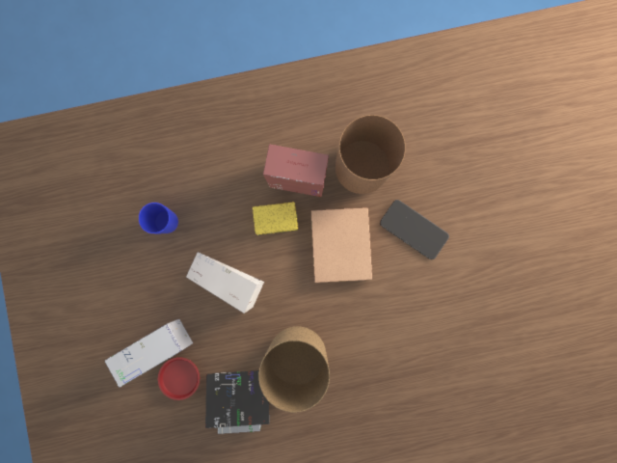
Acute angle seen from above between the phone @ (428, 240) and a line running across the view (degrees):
35 deg
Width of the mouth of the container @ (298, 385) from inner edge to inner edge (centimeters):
12.0 centimeters
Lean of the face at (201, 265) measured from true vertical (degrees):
48 deg
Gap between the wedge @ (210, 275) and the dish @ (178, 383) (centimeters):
15.2 centimeters
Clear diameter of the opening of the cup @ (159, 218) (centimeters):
5.8 centimeters
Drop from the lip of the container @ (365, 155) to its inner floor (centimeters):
18.1 centimeters
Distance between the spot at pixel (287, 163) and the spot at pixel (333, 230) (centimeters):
19.5 centimeters
